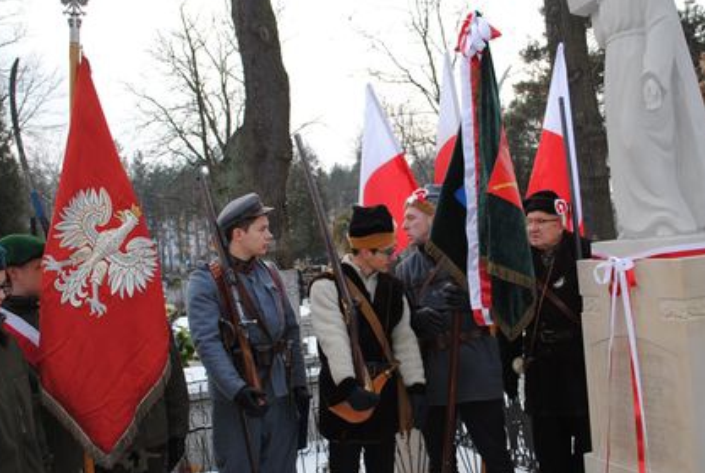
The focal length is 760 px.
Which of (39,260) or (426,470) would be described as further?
(426,470)

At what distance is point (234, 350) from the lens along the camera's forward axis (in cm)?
403

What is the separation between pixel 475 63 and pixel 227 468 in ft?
8.27

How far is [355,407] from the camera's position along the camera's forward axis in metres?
3.83

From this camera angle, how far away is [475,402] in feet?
14.2

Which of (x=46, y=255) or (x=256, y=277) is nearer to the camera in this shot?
(x=46, y=255)

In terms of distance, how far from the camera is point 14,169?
27.0 m

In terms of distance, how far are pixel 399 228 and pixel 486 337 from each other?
1.93 m

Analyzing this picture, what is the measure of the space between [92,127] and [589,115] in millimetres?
6268

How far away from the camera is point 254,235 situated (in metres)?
4.14

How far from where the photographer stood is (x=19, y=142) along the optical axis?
374cm

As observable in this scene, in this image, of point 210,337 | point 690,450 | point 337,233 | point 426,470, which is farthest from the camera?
point 426,470

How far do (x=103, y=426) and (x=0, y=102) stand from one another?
89.1 feet

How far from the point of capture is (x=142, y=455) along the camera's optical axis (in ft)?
12.7

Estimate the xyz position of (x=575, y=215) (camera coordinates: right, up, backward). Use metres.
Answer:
(1.25, 0.12, -4.18)

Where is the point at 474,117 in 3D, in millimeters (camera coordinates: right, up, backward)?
(659, 644, -4085)

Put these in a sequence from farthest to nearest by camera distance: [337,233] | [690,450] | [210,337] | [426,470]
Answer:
[426,470]
[337,233]
[210,337]
[690,450]

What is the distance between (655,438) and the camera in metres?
3.56

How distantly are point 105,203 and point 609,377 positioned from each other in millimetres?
2625

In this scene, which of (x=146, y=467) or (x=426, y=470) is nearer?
(x=146, y=467)

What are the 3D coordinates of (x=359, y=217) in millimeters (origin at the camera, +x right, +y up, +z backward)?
(40, 106, -4187)

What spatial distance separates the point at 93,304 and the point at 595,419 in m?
2.57

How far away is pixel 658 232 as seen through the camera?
379 centimetres
